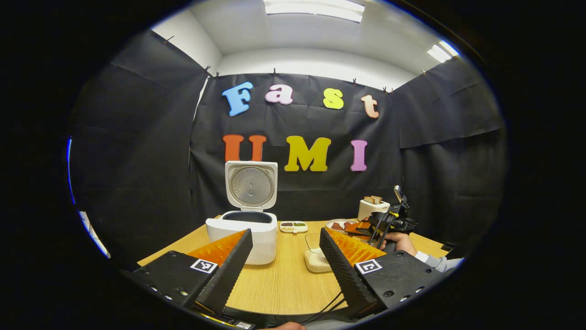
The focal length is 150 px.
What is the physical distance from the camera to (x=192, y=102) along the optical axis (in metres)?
0.859

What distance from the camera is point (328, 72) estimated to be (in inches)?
44.47

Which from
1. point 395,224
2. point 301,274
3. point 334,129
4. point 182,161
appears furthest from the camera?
point 334,129

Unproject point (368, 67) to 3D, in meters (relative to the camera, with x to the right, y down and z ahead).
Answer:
(0.906, -1.357, 1.173)

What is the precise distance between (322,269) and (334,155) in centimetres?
93.6

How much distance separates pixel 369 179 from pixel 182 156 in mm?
1510

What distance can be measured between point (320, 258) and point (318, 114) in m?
1.088

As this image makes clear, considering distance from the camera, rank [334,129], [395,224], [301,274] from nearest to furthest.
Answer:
[395,224], [301,274], [334,129]

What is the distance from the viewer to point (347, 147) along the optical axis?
112.3 cm

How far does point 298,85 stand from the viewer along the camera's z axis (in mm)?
1083

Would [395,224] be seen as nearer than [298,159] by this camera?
Yes

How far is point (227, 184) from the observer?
2.011ft

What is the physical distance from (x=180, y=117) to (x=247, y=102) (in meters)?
0.563

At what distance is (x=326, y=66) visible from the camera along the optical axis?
1136mm

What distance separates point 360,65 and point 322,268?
6.624 feet

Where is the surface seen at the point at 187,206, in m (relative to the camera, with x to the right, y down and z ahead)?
(-0.808, 0.345, 0.879)

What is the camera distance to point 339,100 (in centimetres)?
110.0

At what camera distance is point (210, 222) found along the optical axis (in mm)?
365

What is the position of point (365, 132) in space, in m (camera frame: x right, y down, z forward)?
(0.627, -0.339, 1.117)

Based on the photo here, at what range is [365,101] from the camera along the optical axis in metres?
1.096

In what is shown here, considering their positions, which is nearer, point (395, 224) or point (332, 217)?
point (395, 224)

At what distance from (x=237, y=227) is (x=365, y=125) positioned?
49.12 inches
